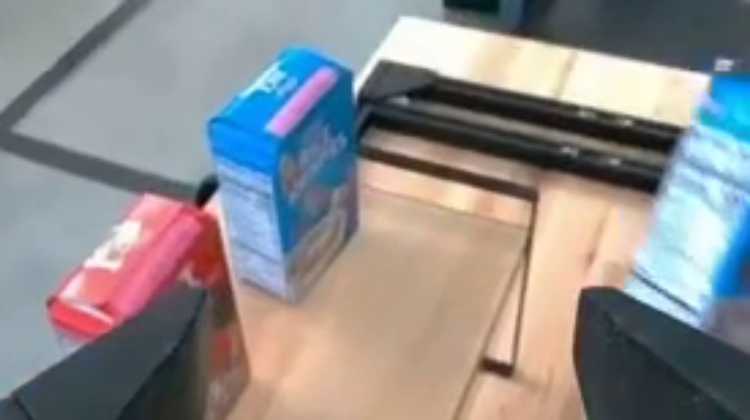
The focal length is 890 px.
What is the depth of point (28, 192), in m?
2.09
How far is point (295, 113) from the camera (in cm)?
43.2
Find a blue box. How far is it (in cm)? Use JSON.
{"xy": [285, 124], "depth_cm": 42.8}
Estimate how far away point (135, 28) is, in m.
2.58
